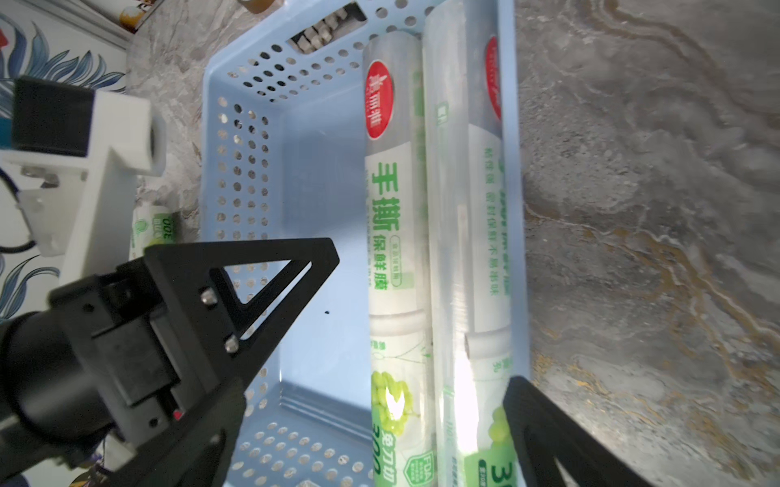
If we only count the gripper's forward direction, how far is the basket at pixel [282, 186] from the fingertips?
Options: 14.8 cm | 9.2 cm | 23.8 cm

23.8 cm

how much left or right till im lined up with the basket
Options: left by 11.2 cm | right by 11.2 cm

left by 11.2 cm

